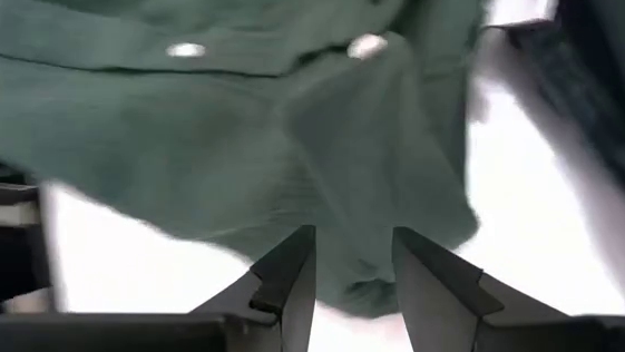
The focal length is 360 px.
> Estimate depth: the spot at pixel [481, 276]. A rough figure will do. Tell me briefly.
About 71 mm from the camera.
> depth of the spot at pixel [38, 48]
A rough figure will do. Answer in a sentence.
That's 237 mm.
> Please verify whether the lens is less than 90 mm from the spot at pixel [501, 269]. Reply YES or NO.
NO
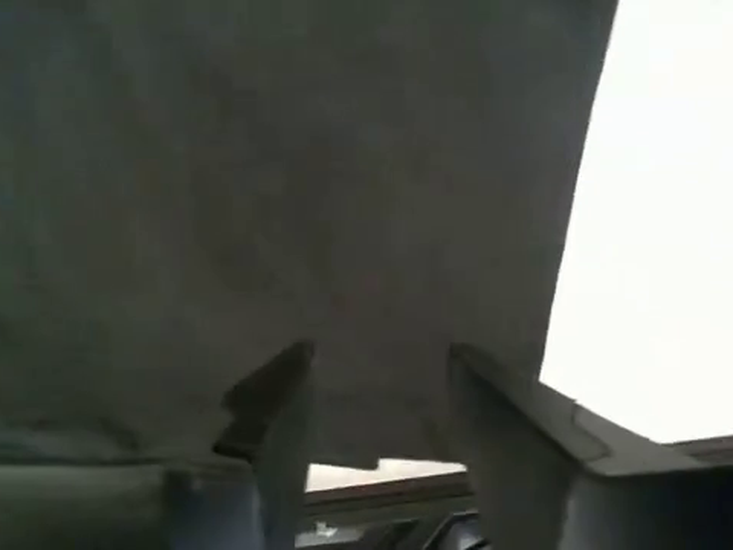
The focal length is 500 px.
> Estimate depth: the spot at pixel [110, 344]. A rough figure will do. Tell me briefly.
About 155 mm from the camera.
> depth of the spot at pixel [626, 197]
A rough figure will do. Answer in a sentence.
That's 153 mm.
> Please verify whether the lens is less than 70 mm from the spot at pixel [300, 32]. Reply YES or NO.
NO
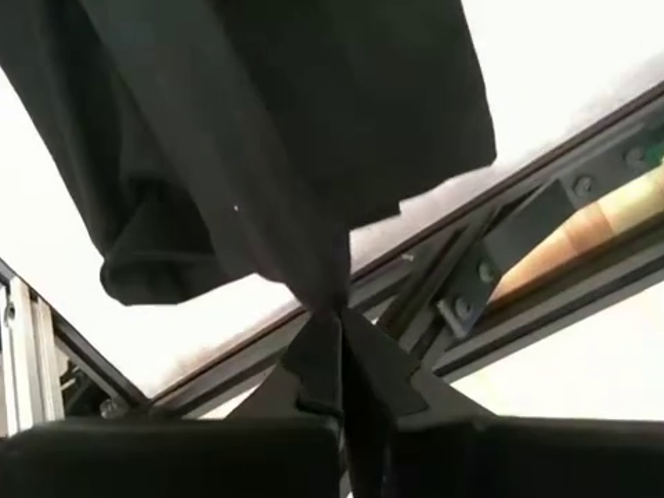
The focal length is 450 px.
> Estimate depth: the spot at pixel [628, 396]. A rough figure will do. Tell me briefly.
About 263 mm from the camera.
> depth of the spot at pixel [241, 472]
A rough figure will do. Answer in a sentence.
That's 34 mm.
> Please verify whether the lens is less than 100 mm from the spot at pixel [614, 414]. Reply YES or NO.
NO
